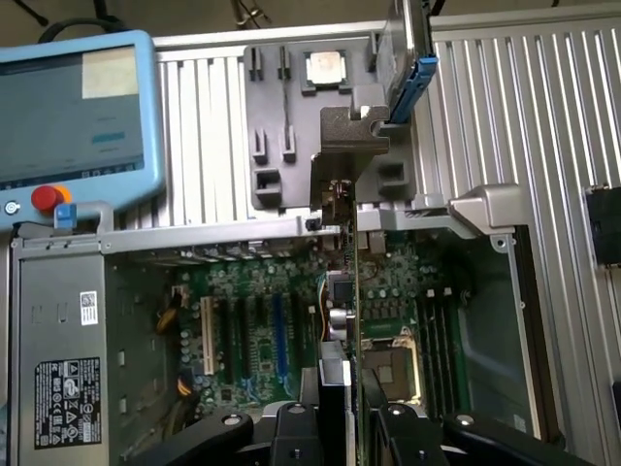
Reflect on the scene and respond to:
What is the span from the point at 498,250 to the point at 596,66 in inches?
15.51

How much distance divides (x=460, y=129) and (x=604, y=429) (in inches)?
15.87

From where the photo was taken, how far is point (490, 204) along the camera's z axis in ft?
1.00

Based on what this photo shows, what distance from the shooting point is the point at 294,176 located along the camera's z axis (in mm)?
479

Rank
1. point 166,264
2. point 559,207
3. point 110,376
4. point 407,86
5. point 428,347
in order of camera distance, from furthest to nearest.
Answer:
point 559,207 → point 428,347 → point 166,264 → point 407,86 → point 110,376

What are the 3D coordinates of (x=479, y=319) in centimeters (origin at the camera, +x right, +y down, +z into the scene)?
(17.2, 8.3, 38.4)

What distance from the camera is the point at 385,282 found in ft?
1.46

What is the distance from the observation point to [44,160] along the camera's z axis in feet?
1.47

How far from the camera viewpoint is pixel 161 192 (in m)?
0.46

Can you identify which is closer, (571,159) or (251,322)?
(251,322)

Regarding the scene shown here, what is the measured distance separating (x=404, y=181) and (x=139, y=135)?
316 mm

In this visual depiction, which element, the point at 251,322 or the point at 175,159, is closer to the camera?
the point at 251,322

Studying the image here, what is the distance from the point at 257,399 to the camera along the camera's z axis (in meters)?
0.43

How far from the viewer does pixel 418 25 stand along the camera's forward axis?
0.34m

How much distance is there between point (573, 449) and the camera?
446mm

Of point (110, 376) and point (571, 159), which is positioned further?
point (571, 159)

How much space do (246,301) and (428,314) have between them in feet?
0.69

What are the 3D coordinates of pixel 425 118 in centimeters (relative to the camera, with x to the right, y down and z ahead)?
(15.1, -15.4, 49.6)

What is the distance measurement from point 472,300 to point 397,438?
0.35 metres

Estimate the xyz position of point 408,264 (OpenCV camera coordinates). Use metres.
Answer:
(0.116, 0.032, 0.449)

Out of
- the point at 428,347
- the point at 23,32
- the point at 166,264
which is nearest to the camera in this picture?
the point at 166,264

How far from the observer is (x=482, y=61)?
50.9 cm

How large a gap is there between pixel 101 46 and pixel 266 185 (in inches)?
10.60
